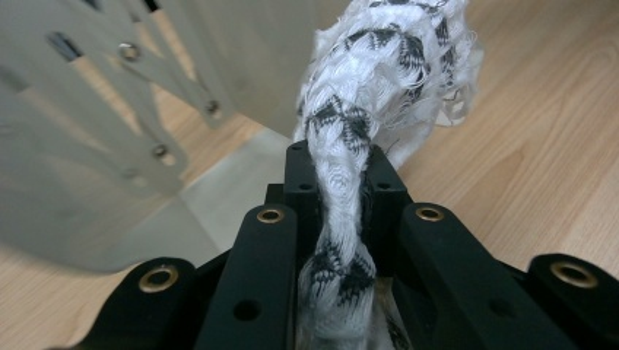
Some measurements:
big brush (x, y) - Not in frame
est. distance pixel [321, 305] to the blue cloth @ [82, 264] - No blue cloth in view
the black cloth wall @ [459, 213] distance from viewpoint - Black cloth wall not visible
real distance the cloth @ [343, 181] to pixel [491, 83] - 0.191m
